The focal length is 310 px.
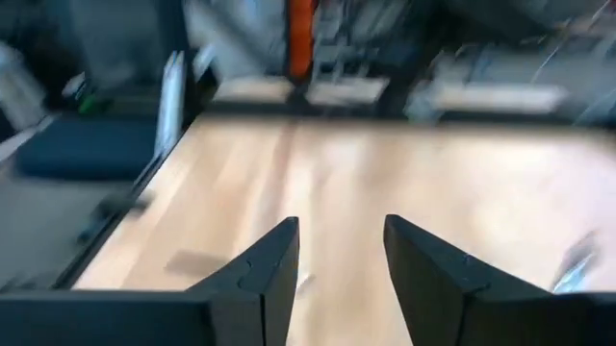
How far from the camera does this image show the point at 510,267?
0.32m

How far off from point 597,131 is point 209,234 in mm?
678

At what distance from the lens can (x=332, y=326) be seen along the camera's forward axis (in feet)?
0.88

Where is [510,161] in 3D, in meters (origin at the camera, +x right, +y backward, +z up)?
(0.311, -0.482, 0.020)

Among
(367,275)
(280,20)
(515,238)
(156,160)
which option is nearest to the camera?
(367,275)

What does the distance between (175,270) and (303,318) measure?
135mm

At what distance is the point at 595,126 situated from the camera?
555 mm

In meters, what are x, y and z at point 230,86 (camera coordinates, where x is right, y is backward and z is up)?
(-0.165, -0.656, 0.186)

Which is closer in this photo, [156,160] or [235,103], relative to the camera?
[156,160]

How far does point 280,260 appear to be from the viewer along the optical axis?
73mm

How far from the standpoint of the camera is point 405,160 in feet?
1.57

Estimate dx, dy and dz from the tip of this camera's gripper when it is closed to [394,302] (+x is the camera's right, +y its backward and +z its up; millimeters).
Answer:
(67, -178, -99)

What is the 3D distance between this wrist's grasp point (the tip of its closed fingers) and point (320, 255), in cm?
22.9

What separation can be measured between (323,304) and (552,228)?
0.964ft

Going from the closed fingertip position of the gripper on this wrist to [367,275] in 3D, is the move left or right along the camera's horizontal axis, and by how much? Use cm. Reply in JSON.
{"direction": "right", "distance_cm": 4.6}

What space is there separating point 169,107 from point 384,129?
35.7 cm

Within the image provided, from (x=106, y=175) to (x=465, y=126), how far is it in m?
0.95

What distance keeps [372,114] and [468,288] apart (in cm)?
53.1

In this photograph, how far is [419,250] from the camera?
7.8 cm

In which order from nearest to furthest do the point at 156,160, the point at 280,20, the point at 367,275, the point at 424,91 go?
the point at 367,275 → the point at 156,160 → the point at 424,91 → the point at 280,20

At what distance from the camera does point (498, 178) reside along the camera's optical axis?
0.45 meters

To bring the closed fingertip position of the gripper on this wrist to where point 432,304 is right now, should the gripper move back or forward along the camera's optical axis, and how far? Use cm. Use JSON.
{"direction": "back", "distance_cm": 3.7}

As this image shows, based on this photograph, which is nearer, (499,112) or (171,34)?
(171,34)

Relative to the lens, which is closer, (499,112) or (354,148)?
(354,148)

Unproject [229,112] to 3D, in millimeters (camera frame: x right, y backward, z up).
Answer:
(-142, -557, 110)

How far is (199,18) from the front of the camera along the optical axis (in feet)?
1.60

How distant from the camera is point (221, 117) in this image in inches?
22.05
